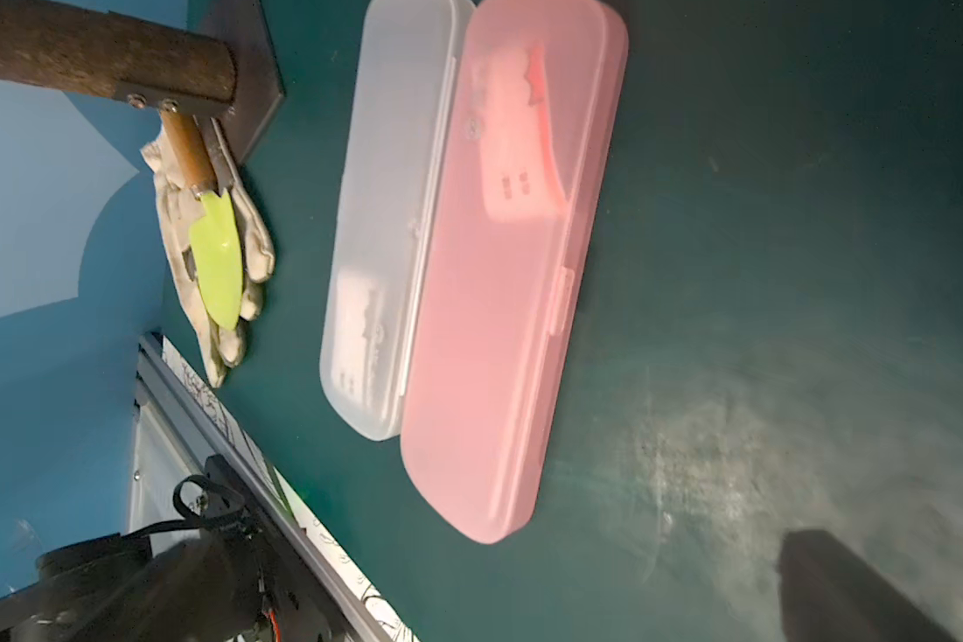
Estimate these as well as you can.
The forward offset of the glove @ (261, 244) from the gripper's fingertips along the approach axis is 31.3 cm.
The side-to-side move that centers the gripper on the glove @ (261, 244) is 16.7 cm left.
